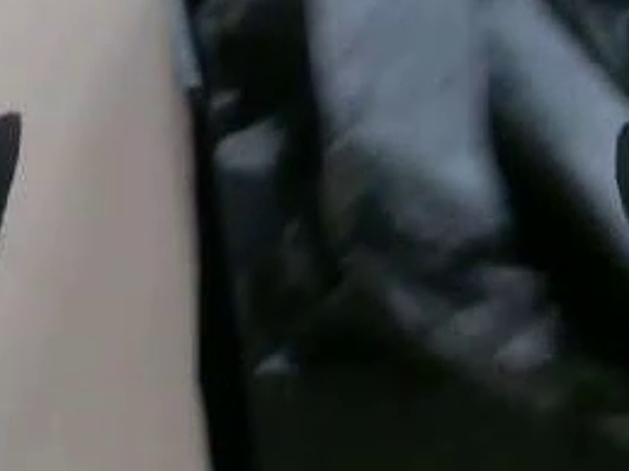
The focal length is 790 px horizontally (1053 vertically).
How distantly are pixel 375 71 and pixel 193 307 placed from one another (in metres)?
0.288

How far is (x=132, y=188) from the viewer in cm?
46.8

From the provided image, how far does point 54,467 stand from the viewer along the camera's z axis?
500mm

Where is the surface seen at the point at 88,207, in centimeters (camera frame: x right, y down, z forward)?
(-13.4, -1.3, 46.2)

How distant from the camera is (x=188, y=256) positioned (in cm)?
49.5

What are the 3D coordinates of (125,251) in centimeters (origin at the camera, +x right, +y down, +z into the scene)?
(-11.5, 0.7, 47.8)

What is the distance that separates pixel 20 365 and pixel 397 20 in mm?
326

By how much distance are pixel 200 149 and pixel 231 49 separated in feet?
0.179

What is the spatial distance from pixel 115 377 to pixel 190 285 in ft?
0.211

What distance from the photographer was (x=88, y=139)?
0.451m

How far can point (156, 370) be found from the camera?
50.8cm

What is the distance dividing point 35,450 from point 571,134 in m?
0.358

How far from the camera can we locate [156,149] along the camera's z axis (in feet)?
1.536

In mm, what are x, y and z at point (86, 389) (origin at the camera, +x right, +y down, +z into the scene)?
(-143, 72, 493)

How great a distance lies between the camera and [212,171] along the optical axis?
39.4 cm

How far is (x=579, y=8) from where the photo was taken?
1.237 feet

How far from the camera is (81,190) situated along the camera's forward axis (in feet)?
1.500
